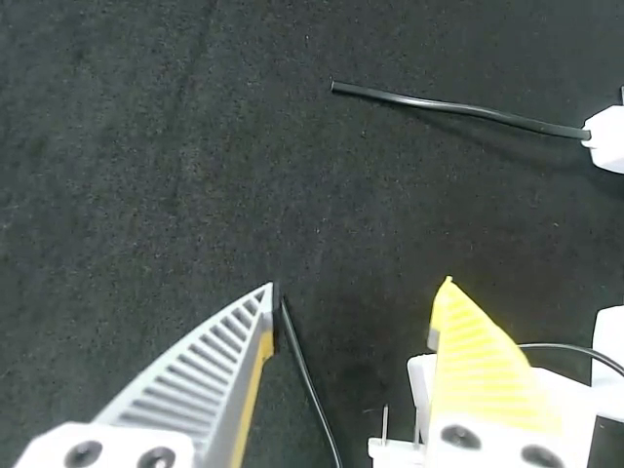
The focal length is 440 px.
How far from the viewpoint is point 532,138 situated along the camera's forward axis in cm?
24.1

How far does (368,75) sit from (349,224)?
86mm

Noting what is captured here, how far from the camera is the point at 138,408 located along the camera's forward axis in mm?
83

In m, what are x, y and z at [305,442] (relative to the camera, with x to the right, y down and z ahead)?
(0.002, 0.086, 0.179)

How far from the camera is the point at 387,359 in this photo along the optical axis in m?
0.193

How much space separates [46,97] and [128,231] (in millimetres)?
78

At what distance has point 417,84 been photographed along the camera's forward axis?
24.1 cm

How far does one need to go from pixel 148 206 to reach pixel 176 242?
0.021 m

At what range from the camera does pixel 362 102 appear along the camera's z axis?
233mm

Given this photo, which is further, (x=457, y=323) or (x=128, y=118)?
(x=128, y=118)

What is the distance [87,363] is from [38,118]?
11.4cm

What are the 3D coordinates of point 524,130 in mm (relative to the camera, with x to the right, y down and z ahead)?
(121, -53, 242)

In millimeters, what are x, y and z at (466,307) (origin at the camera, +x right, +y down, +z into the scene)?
(41, 20, 111)

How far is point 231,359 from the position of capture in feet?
0.321

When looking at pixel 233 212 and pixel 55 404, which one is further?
pixel 233 212

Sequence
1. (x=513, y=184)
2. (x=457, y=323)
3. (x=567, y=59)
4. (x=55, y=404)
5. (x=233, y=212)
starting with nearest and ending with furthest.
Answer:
1. (x=457, y=323)
2. (x=55, y=404)
3. (x=233, y=212)
4. (x=513, y=184)
5. (x=567, y=59)

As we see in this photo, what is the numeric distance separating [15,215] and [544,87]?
10.96 inches

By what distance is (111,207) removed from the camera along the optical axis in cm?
19.7

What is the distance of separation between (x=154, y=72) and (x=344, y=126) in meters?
0.098

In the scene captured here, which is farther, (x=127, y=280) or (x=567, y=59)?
(x=567, y=59)

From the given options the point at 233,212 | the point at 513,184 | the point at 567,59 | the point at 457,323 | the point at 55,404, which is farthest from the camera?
the point at 567,59

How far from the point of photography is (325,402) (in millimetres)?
184

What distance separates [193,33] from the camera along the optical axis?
0.231 m
